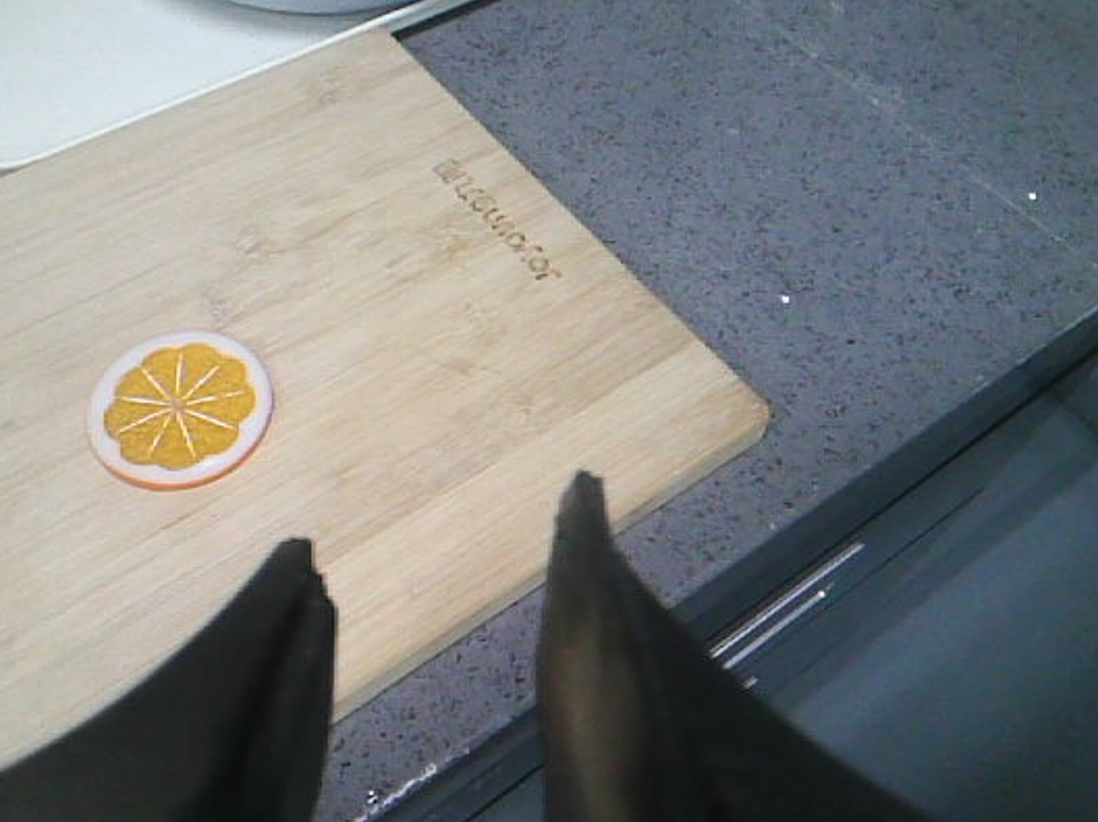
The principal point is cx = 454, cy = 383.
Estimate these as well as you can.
[request] Camera-frame coordinates of the orange slice (x right, y down, z forward), in cm?
[reply] (-8.6, 0.8, 32.3)
